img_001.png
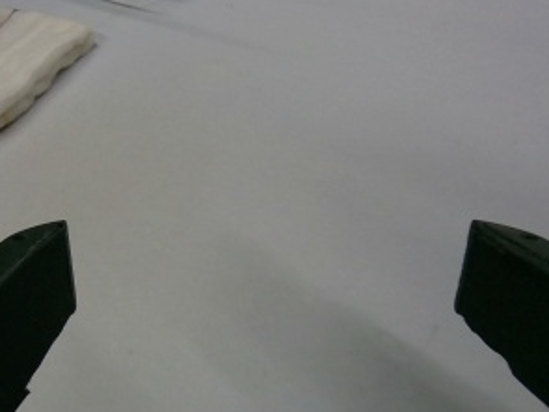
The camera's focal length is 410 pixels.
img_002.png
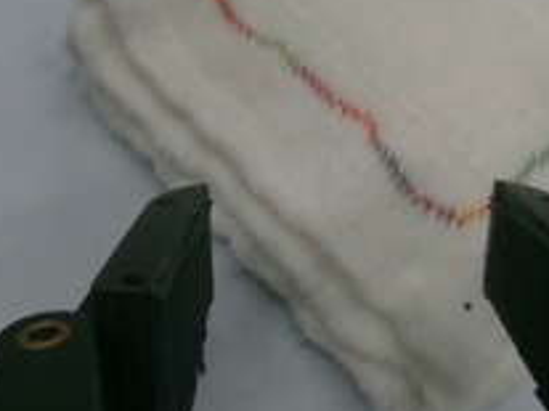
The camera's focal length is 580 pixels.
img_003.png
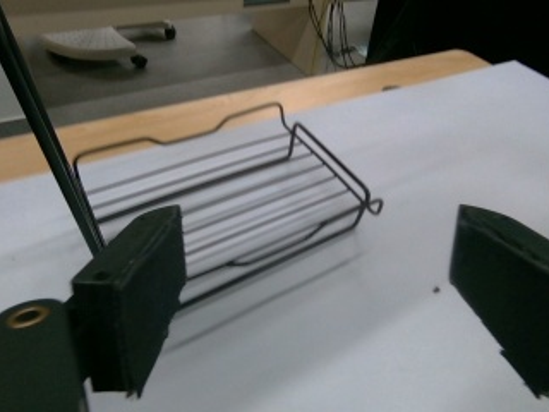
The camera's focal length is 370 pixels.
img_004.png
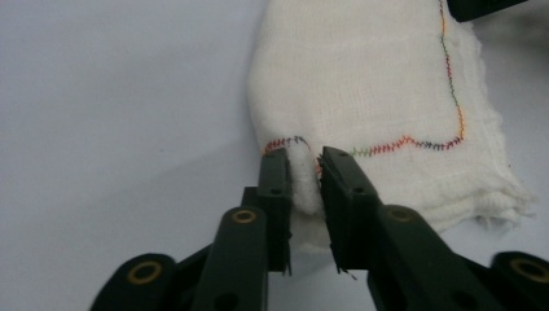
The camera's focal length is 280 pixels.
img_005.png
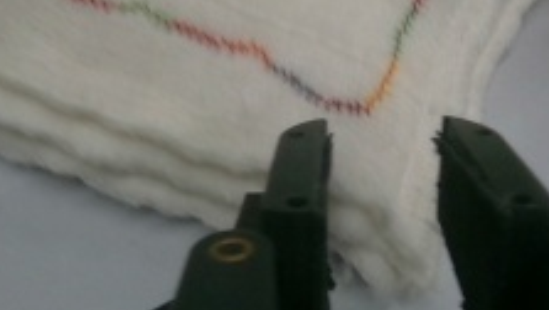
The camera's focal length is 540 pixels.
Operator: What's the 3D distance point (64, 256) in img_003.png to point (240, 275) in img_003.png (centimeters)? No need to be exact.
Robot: 13
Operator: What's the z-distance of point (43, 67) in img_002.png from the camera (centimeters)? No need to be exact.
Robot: 16
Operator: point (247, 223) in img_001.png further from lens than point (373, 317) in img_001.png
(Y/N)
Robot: Y.
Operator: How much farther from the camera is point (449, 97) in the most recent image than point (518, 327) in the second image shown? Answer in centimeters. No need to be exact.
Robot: 7
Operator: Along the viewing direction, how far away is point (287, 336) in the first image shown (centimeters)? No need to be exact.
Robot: 15
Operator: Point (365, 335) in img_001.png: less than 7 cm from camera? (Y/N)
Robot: N.
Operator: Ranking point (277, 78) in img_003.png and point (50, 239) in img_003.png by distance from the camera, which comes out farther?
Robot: point (277, 78) in img_003.png
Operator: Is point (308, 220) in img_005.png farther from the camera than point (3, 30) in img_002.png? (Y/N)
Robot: N.
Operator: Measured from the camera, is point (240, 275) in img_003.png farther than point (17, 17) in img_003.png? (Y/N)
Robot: N.
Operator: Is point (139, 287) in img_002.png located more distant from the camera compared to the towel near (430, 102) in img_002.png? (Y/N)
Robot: N.
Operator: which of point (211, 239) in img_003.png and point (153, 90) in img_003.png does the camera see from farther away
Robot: point (153, 90) in img_003.png
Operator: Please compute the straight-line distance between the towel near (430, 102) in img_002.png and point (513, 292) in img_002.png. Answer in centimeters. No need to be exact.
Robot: 9
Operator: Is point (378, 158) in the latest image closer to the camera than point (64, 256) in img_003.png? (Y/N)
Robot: Y.
